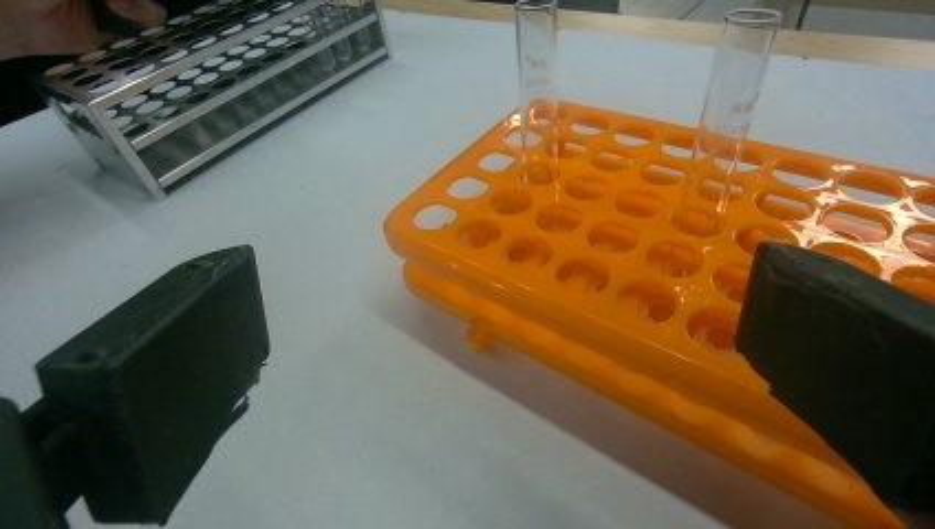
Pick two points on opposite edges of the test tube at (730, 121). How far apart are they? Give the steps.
Real span ≈ 1.4 cm
Endpoints: (703, 115), (748, 126)
Span in the image = √((748 - 703)² + (126 - 115)²) = 46 px
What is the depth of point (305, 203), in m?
0.302
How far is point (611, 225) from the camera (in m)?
0.179
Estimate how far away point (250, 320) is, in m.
0.080
